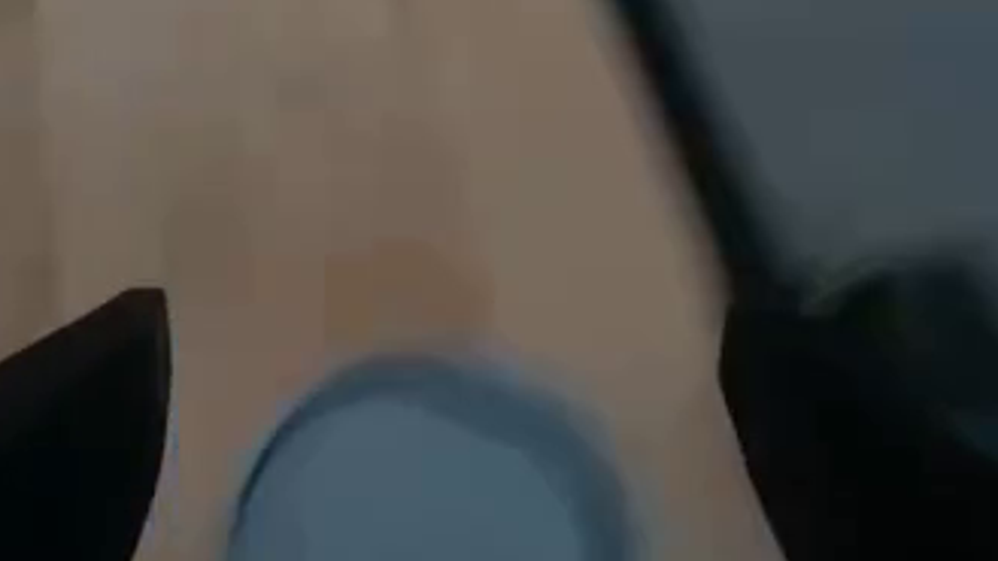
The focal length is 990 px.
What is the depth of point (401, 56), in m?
0.26
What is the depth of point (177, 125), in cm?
24.5
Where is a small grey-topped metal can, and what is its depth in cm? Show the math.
Position in the image: (426, 538)
Endpoints: (229, 536), (629, 536)
Apparent size = 629 - 229 = 400 px
Real size: about 6.2 cm
Depth = focal length * real size / apparent size = 990 * 6.2 / 400 = 15.3 cm
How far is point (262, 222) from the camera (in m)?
0.23
